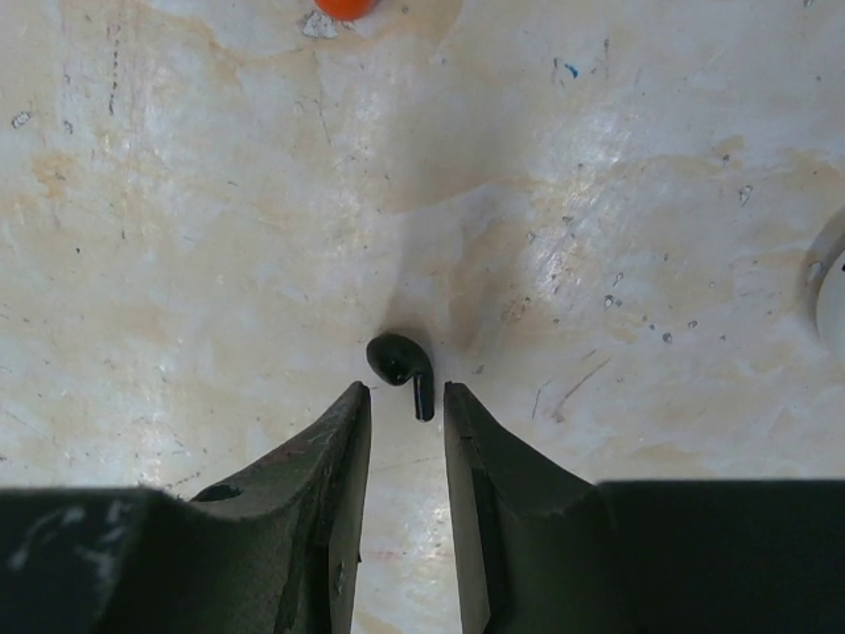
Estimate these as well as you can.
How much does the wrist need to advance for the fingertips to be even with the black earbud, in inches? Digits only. 0.4
